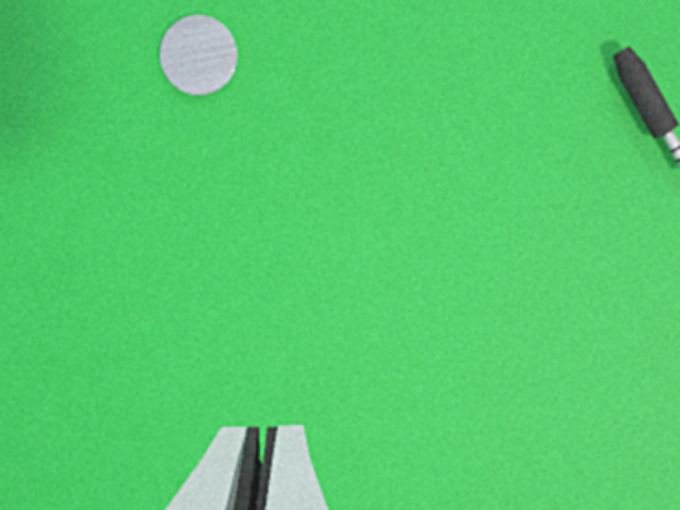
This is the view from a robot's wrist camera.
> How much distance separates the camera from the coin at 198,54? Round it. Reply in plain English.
25 cm from the camera.
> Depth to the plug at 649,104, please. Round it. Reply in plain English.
Close to 24 cm.
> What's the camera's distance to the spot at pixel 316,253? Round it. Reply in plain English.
26 cm, roughly.
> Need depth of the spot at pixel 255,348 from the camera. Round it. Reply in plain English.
About 26 cm.
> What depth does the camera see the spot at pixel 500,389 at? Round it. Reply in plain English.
About 26 cm from the camera.
